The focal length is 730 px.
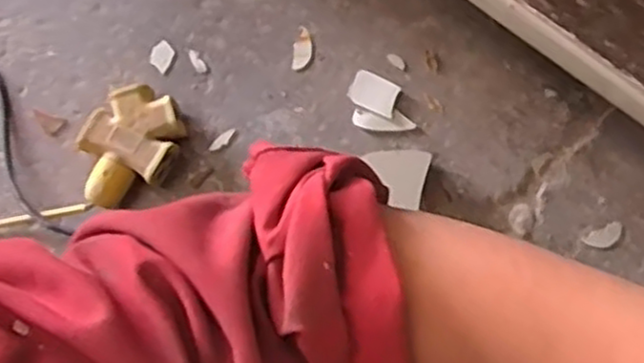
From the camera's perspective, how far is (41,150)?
75.6 cm

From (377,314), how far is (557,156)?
0.494m

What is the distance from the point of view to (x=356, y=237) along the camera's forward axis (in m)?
0.265

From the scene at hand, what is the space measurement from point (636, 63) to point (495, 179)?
337 millimetres

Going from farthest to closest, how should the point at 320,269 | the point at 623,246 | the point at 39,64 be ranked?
the point at 39,64 > the point at 623,246 > the point at 320,269

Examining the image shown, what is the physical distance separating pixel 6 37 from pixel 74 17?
0.225 feet

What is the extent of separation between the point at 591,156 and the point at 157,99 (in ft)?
1.379

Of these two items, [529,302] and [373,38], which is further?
[373,38]

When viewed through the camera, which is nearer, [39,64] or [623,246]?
[623,246]

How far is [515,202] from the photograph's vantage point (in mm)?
688

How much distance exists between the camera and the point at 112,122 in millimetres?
711

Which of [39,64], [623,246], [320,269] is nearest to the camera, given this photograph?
[320,269]

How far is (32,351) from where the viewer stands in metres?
0.238

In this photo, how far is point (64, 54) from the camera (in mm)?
778

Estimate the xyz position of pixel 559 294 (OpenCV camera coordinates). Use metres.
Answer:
(0.085, 0.040, 0.258)

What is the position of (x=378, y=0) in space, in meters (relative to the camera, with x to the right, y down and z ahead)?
(0.060, -0.188, 0.746)

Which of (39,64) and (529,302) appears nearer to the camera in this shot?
(529,302)

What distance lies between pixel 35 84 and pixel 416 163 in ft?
1.284

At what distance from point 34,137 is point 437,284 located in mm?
594

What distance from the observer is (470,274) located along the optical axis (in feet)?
0.873

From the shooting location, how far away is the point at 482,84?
714 mm

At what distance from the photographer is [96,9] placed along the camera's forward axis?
30.91 inches

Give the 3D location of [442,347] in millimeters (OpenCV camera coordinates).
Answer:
(44, 58, 263)
